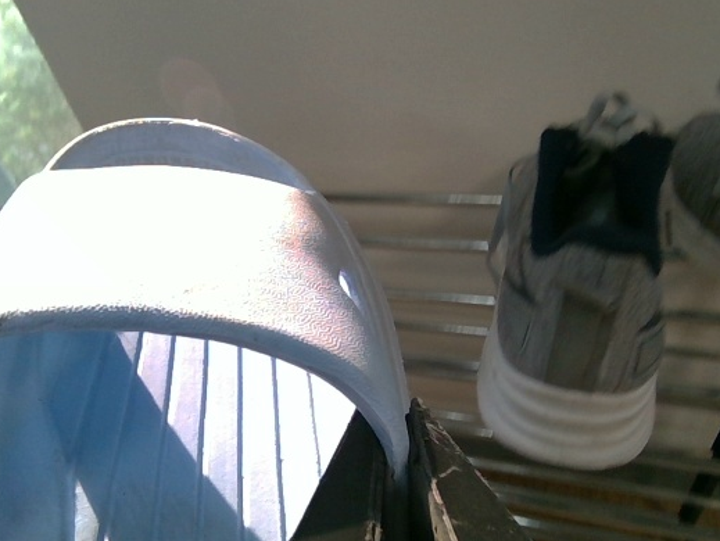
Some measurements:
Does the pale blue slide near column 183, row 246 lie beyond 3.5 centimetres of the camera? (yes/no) yes
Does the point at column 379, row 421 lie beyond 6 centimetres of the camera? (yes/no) yes
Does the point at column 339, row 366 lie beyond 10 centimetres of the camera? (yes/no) no
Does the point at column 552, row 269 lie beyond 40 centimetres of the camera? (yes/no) no
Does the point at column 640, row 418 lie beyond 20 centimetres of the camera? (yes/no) yes
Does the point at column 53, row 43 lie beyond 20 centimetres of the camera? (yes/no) yes
